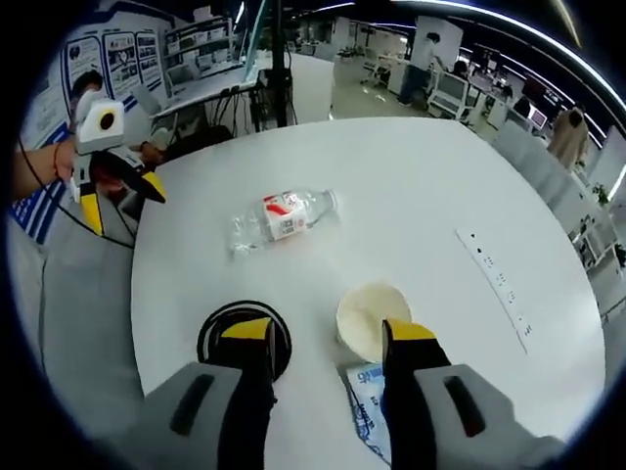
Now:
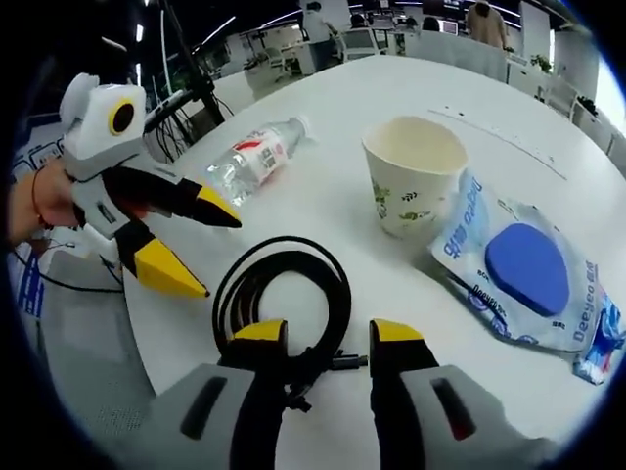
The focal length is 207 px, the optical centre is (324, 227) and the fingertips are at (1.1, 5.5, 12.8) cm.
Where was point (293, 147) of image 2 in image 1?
[319, 217]
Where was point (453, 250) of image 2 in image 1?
[364, 377]
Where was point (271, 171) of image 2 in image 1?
[287, 236]
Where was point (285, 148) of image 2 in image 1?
[307, 221]
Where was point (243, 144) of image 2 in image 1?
[273, 205]
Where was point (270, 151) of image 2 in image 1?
[292, 222]
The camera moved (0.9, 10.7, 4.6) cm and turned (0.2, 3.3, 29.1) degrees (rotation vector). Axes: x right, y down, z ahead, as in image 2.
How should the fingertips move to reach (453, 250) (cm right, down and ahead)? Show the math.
In image 1: (364, 377)
Lens distortion: too large to triangulate
Estimated depth: about 13.4 cm
Right of the camera: about 9.8 cm
Down from the camera: about 1.8 cm
Offset = (right, down, depth) - fingertips = (9.8, 1.8, 13.4) - (1.1, 5.5, 12.8) = (8.7, -3.7, 0.6) cm
Between the fingers? no
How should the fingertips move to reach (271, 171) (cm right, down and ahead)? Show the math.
In image 1: (287, 236)
Lens distortion: small
Without the rotation = (287, 236) rotated by (-0.2, -3.3, -29.1) degrees = (284, 257)
Disparity in y = 257 - 171 = 86 px
Pixels from centre = 257 - 227 = 30 px
Depth = (focal length * move down - pixels from centre * move ahead) / disparity = (207 * 10.7 - 30 * 4.6) / 86 = (2214.9 - 138) / 86 = 2076.9 / 86 = 24.2 cm
Right of the camera: about -6.4 cm
Down from the camera: about -6.7 cm
Offset = (right, down, depth) - fingertips = (-6.4, -6.7, 24.2) - (1.1, 5.5, 12.8) = (-7.5, -12.2, 11.4) cm
Between the fingers? no
